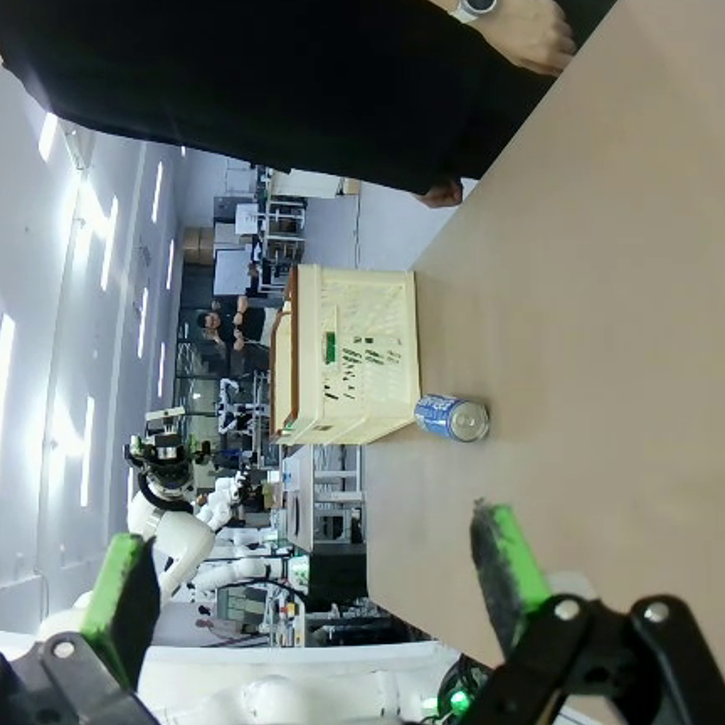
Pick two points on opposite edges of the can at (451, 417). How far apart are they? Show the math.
Actual size ≈ 4.5 cm
Edges: (447, 436), (457, 397)
Apparent size = √((457 − 447)² + (436 − 397)²) = 40 px
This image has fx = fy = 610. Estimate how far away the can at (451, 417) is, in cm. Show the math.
Depth = focal length × actual size / apparent size = 610 × 4.5 / 40 = 68.6 cm
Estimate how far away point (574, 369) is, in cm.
48.5
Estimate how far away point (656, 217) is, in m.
0.372
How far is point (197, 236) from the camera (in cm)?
473.4
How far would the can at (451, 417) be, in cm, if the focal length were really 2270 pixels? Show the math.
Depth = focal length × actual size / apparent size = 2270 × 4.5 / 40 = 255.4 cm
